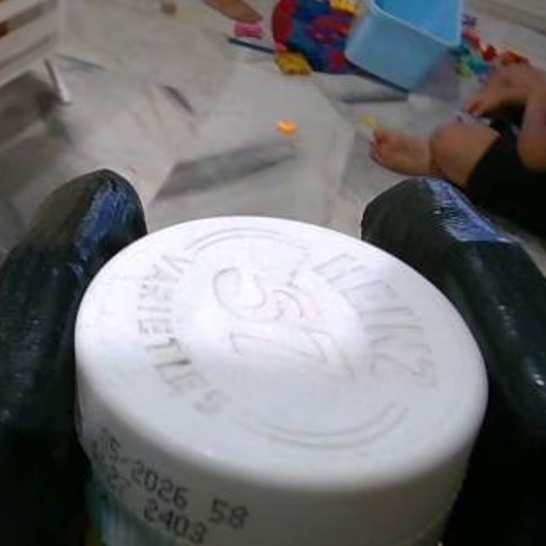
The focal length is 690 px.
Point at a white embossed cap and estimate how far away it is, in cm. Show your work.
Location: (280, 367)
Edge pixels: (77, 401), (487, 401)
Size in pixels = 487 - 77 = 410 px
True size ≈ 3.5 cm
Depth = focal length · true size / size in pixels = 690 · 3.5 / 410 = 5.9 cm
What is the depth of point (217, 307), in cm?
6.5
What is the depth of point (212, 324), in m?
0.063
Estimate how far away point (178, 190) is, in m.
1.274
